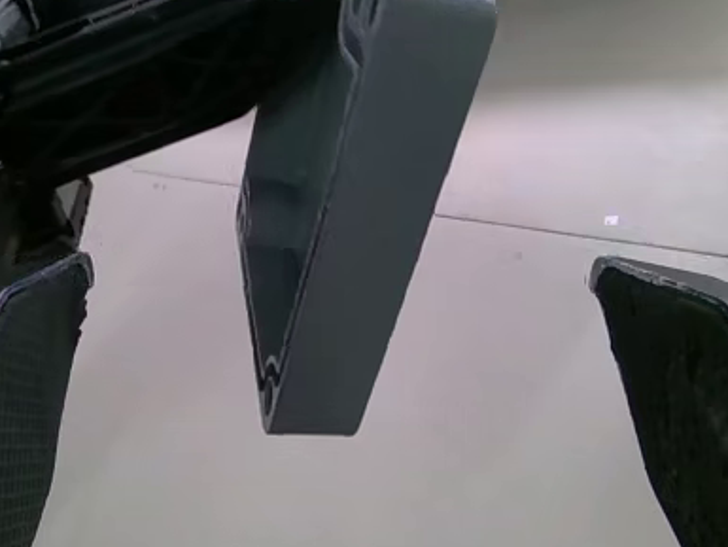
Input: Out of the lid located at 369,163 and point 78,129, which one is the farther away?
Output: point 78,129
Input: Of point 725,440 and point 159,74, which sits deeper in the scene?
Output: point 159,74
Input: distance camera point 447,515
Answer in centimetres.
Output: about 23.5 cm
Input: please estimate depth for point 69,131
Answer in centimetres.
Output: about 13.7 cm
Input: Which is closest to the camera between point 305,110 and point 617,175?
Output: point 305,110
